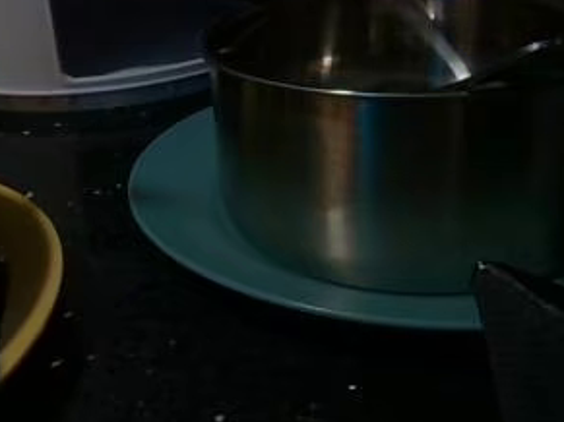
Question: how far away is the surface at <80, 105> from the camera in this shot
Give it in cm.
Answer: It's roughly 43.3 cm from the lens.

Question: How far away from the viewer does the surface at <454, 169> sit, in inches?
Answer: Around 9.0 in.

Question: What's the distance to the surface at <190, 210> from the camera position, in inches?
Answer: The depth is 11.7 in.

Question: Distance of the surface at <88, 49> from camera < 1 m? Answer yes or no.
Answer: yes

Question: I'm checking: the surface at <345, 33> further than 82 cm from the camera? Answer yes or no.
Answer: no

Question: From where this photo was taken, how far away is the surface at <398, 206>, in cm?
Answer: I'd estimate 23.7 cm.

